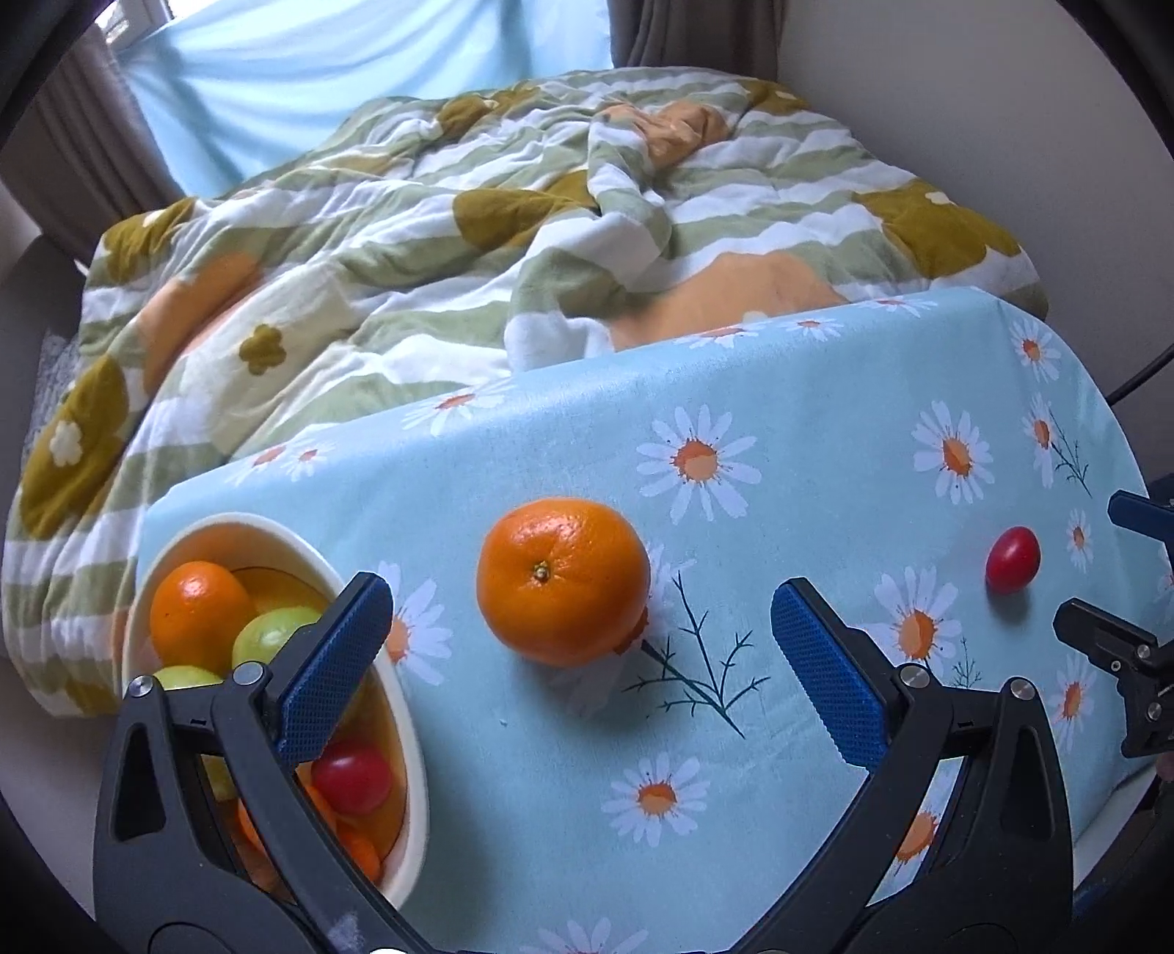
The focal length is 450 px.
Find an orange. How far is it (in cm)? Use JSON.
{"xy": [563, 579], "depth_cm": 12.9}
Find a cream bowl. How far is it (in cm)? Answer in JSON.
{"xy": [412, 742], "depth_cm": 11.7}
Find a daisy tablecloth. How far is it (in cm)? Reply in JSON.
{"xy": [807, 456], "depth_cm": 18.6}
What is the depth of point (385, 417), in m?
0.233
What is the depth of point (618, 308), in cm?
42.5
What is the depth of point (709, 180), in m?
0.587
